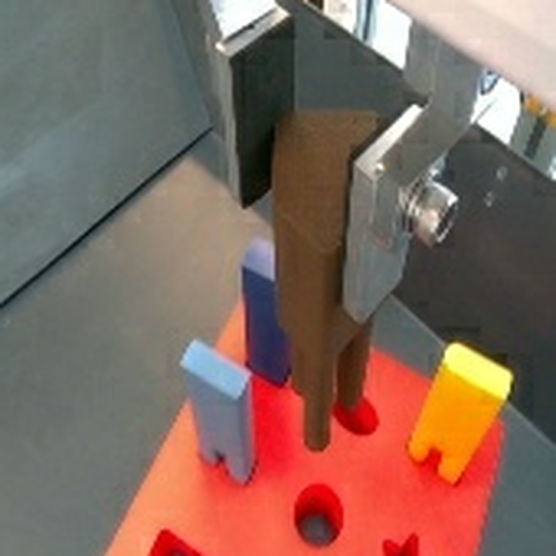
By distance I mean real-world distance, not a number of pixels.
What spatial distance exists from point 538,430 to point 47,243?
489mm

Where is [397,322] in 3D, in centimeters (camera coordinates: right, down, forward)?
(11.7, 3.3, 49.6)

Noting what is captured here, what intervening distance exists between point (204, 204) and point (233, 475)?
0.867ft

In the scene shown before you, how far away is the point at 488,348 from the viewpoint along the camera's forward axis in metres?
0.449

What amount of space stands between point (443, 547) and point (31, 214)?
441 mm

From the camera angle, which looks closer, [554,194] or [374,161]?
[374,161]

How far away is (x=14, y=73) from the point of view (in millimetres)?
508

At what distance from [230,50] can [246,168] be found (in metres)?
0.027

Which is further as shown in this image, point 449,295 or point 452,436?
point 449,295

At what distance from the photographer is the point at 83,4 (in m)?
0.539

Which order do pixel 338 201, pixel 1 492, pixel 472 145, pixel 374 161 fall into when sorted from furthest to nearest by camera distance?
1. pixel 1 492
2. pixel 472 145
3. pixel 338 201
4. pixel 374 161

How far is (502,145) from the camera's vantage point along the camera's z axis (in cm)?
36.7

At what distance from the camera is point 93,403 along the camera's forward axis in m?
0.454

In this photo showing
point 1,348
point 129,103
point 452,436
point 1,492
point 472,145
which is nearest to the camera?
point 452,436

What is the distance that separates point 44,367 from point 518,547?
0.429 meters

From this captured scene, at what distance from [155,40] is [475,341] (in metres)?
0.415

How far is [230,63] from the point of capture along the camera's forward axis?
0.129m

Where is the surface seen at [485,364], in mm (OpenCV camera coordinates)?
(125, 39, 301)

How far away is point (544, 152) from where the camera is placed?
61.2 cm

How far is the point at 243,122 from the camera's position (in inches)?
5.52

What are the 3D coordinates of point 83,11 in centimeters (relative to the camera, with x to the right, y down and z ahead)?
(-19.9, -20.4, 54.0)

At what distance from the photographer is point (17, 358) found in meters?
0.475

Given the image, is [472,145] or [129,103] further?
[129,103]
